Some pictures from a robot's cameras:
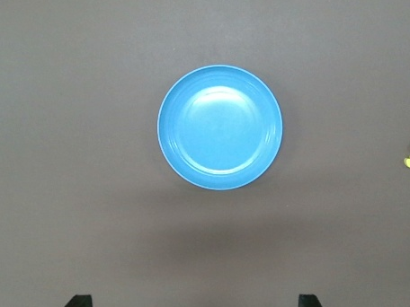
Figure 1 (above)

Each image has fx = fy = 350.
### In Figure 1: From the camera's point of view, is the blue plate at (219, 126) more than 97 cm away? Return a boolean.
false

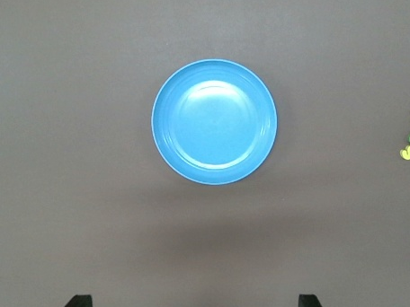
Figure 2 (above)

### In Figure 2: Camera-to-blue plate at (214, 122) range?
I'd say 57.1 cm.

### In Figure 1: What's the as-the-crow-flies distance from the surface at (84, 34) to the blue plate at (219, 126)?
My estimate is 26.1 cm.

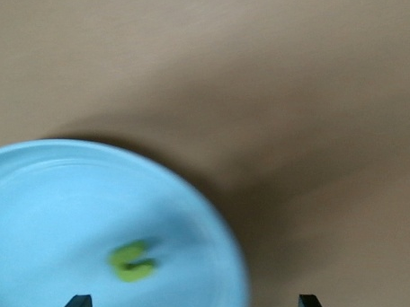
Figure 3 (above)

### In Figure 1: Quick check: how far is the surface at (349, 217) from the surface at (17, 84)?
Close to 60.0 cm.

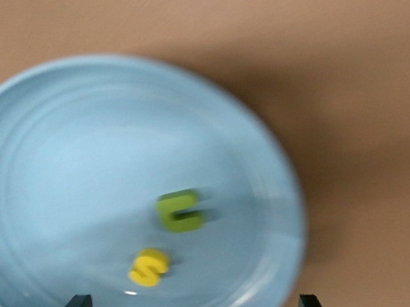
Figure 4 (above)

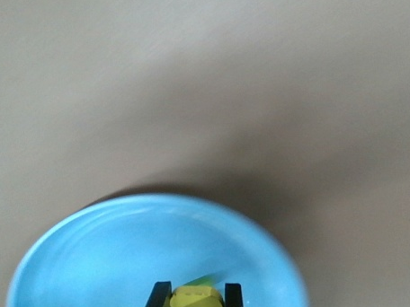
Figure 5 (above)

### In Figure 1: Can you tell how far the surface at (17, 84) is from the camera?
About 58.8 cm.

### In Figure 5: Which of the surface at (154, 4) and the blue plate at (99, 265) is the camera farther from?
The blue plate at (99, 265), I'd say.

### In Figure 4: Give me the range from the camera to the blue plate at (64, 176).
Close to 20.4 cm.

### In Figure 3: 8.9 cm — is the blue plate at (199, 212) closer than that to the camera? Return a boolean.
false

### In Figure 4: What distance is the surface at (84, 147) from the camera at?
It's 19.8 cm away.

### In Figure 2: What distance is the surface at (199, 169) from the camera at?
It's roughly 57.6 cm from the lens.

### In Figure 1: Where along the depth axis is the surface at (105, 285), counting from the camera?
Estimated at 63.1 cm.

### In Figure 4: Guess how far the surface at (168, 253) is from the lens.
Its depth is about 21.7 cm.

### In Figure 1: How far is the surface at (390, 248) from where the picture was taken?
Its depth is about 58.6 cm.

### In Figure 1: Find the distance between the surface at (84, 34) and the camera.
It's 56.9 cm away.

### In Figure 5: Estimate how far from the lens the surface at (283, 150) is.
The camera is 22.2 cm from the surface at (283, 150).

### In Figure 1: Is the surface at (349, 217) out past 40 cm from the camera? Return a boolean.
true

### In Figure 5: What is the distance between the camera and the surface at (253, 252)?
Maybe 22.9 cm.

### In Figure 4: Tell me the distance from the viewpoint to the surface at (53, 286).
22.5 cm.

